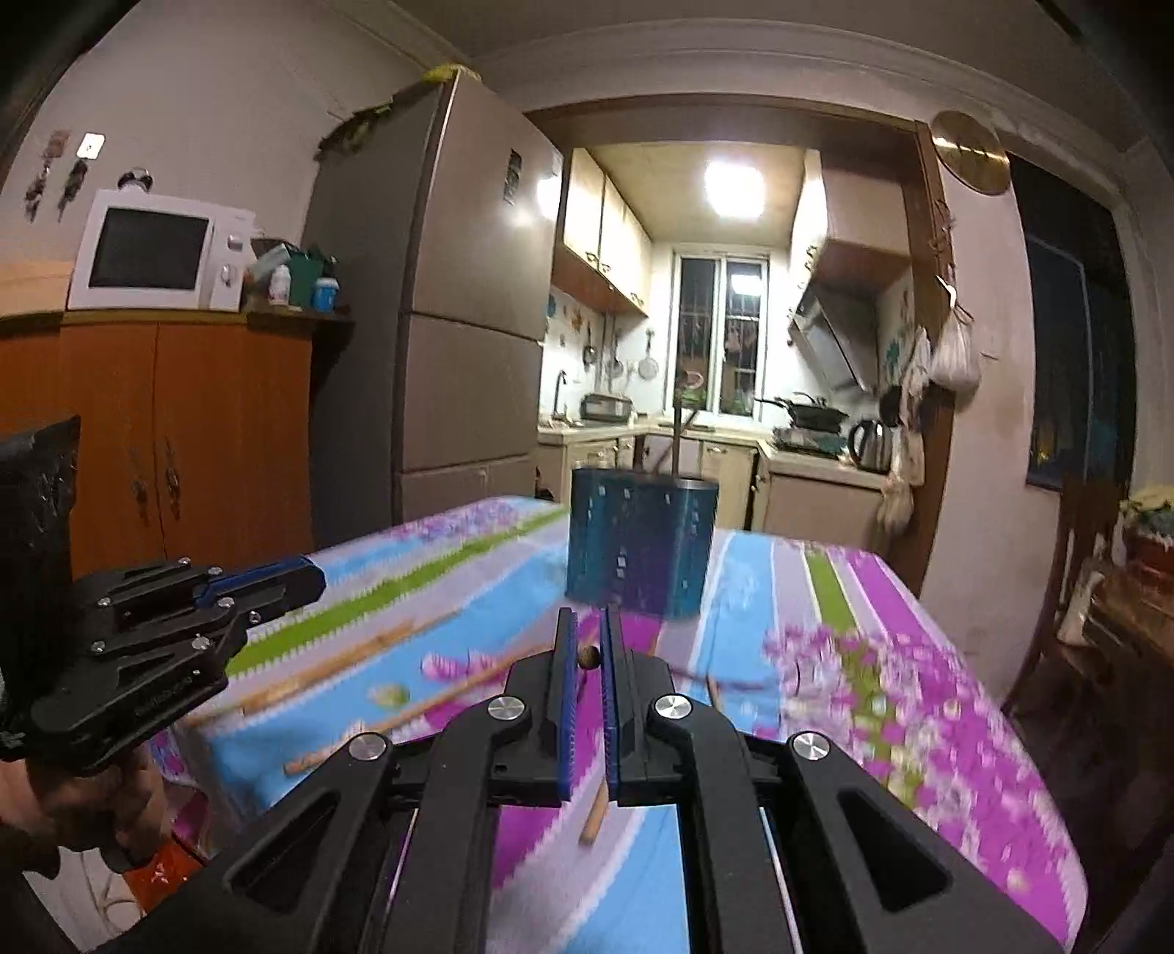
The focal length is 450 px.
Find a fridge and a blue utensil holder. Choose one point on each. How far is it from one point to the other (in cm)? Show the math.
Fridge: pixel (434, 220), depth ≈ 82.0 cm
Blue utensil holder: pixel (642, 531), depth ≈ 43.0 cm
Difference in the image plane ≈ 75.4 cm
Depth difference = 82.0 − 43.0 = 39.0 cm
Distance = √(difference in the image plane² + depth difference²) = √(75.4² + 39.0²) = 84.9 cm
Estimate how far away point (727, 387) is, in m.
3.415
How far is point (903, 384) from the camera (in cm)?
117.9
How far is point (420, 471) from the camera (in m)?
0.965
